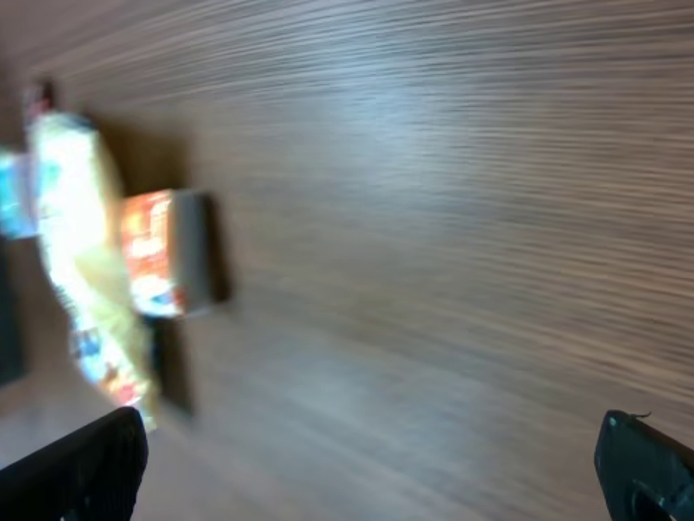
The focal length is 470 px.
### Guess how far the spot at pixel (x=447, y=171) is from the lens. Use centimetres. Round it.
18 centimetres

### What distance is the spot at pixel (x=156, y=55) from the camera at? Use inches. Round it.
11 inches

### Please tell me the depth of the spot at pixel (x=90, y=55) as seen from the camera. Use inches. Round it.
13 inches

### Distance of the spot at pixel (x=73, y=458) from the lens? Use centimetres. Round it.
8 centimetres

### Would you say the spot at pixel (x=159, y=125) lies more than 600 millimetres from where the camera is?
nope

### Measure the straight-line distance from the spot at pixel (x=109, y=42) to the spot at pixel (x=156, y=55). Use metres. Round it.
0.06 metres

